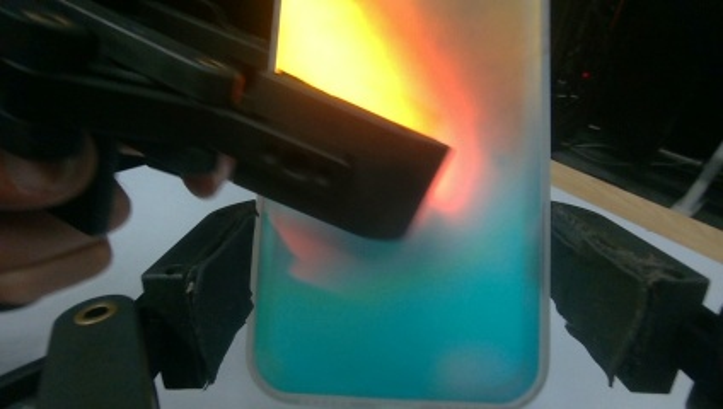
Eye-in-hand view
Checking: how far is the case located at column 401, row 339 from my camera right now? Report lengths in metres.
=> 0.078 metres
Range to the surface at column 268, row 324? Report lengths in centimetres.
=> 8.0 centimetres
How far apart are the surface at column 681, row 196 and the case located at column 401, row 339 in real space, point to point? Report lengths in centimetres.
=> 196.0 centimetres
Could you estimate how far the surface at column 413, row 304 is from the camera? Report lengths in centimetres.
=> 7.9 centimetres
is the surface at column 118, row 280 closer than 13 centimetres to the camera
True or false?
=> False
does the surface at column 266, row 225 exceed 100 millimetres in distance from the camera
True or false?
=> False
